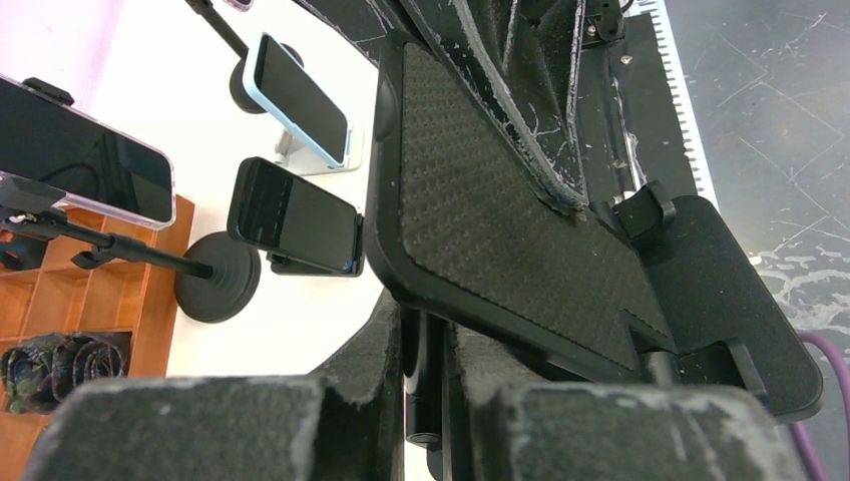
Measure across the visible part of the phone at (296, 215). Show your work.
True size ≈ 7.6 cm
Opposite edges: (282, 256), (309, 182)
Size in the image = √((309 - 282)² + (256 - 182)²) = 79 px
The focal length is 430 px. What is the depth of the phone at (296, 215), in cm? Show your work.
Depth = focal length · true size / size in the image = 430 · 7.6 / 79 = 41.4 cm
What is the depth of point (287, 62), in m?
0.43
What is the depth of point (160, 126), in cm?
64.1
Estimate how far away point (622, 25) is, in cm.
48.2
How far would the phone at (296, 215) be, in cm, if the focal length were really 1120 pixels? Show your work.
Depth = focal length · true size / size in the image = 1120 · 7.6 / 79 = 107.7 cm
